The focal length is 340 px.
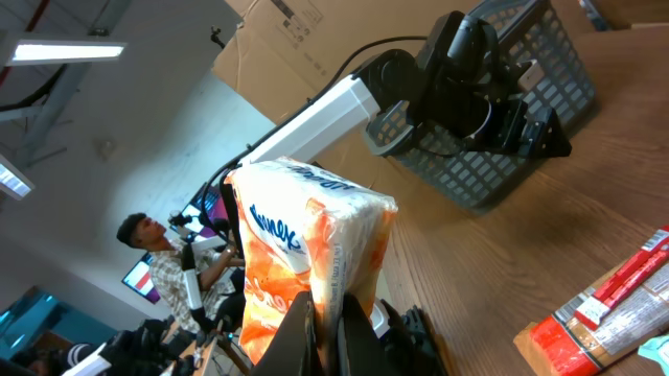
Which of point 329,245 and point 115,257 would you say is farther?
point 115,257

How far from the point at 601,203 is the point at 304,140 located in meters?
0.496

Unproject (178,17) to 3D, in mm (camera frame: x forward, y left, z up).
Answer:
(3128, 1424, 1578)

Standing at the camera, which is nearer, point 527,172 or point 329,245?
point 329,245

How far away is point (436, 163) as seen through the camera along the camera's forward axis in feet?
2.177

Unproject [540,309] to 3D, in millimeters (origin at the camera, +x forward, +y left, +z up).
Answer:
(505, -315, -185)

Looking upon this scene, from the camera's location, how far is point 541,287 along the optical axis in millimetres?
528

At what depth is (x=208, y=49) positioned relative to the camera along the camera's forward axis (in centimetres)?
327.5

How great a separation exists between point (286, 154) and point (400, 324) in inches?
12.42

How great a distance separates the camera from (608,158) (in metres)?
0.588

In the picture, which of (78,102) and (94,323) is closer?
(78,102)

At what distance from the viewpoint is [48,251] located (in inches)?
156.90

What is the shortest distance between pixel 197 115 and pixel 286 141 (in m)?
3.469

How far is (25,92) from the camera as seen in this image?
311.6cm

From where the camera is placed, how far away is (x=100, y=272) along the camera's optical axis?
416.7 centimetres

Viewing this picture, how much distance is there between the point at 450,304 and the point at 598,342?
26.9 cm

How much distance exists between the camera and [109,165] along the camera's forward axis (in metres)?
3.681

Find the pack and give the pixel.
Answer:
(304, 240)
